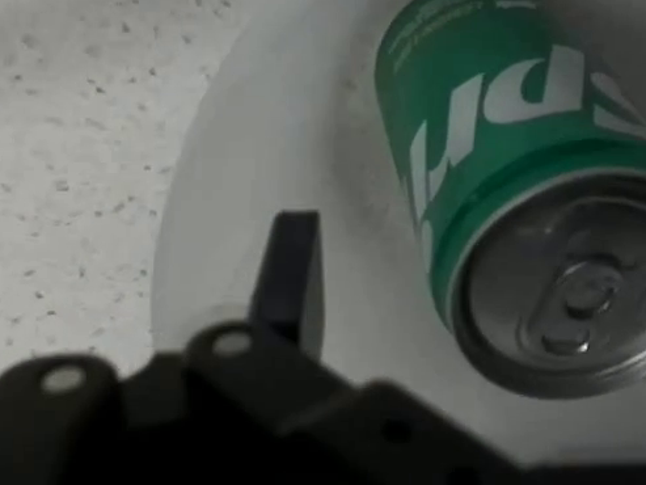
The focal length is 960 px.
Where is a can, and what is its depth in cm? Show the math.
Pixel: (568, 235)
Edges: (424, 265), (637, 110)
Span in the image = √((637 − 424)² + (265 − 110)²) = 263 px
True span ≈ 5.1 cm
Depth = focal length × true span / span in the image = 960 × 5.1 / 263 = 18.6 cm
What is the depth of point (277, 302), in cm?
12.7
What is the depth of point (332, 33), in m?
0.26
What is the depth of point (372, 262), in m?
0.29
